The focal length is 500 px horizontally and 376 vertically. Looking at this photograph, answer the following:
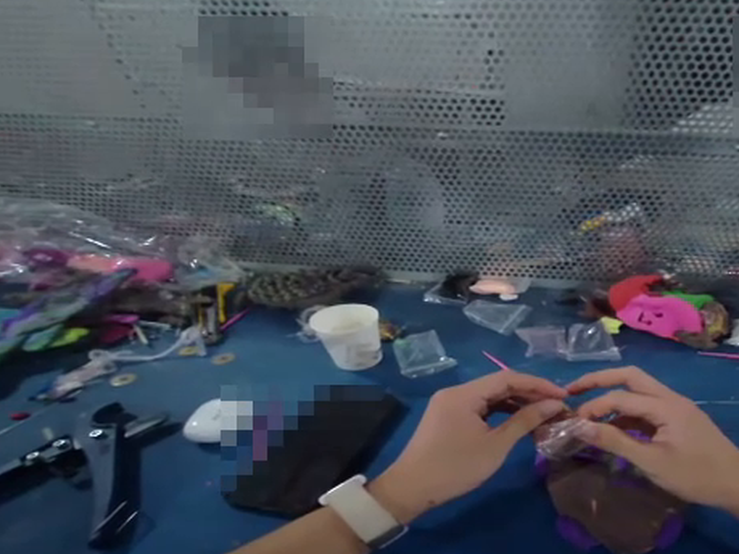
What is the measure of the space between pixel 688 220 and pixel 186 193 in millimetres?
969

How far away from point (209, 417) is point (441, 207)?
683 mm

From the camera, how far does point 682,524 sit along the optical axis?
278 mm

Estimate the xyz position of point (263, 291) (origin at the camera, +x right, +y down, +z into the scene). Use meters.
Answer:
(-0.131, 0.029, 0.742)

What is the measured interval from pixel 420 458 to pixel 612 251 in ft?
2.00

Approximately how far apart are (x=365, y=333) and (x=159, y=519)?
0.27 meters

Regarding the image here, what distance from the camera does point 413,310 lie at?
68.8 cm

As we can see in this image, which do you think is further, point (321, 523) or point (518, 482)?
point (518, 482)

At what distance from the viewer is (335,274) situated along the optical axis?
0.76 metres

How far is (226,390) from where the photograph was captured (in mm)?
541

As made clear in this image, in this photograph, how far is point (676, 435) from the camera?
0.863 ft

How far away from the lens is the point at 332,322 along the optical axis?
56.3 cm

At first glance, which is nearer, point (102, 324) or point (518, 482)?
point (518, 482)

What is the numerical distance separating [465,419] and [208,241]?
2.152 feet

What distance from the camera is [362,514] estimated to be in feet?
0.97

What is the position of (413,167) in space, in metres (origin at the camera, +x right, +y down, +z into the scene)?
(0.104, -0.311, 1.202)

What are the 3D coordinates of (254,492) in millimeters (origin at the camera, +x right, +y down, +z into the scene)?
(-92, 226, 412)

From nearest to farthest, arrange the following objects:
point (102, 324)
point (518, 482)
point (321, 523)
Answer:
point (321, 523), point (518, 482), point (102, 324)

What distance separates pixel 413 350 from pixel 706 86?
3.862 feet

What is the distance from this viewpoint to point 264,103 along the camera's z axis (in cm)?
131.3

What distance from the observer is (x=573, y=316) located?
584 mm

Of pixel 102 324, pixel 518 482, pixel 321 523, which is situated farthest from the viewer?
pixel 102 324
